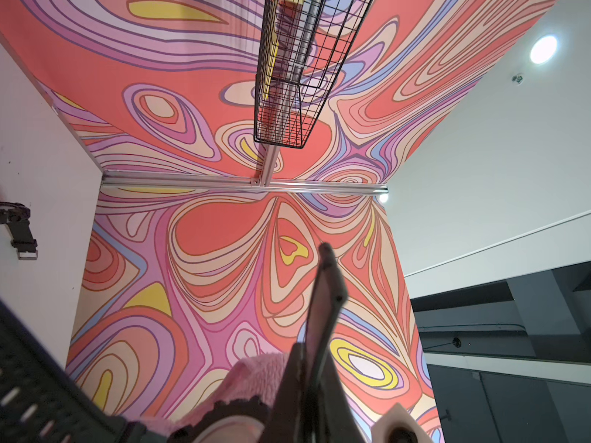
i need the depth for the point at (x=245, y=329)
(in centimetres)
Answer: 69.2 centimeters
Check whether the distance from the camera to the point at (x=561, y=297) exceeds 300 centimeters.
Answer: No
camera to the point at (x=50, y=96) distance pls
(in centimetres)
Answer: 50.9 centimeters
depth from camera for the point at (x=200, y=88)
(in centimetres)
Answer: 53.6 centimeters
